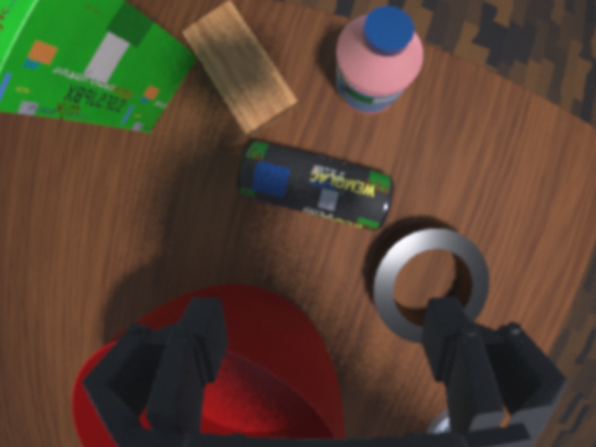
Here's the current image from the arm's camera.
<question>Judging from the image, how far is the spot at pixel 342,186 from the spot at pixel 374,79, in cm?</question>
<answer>9.9 cm</answer>
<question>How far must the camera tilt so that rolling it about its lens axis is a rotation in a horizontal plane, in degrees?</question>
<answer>10°</answer>
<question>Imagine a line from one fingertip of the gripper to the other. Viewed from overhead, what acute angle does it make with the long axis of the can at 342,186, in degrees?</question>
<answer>15°</answer>
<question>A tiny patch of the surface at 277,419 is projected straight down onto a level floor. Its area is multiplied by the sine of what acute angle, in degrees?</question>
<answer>89°</answer>
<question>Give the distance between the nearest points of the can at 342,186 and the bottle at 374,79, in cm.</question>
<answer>5.1 cm</answer>
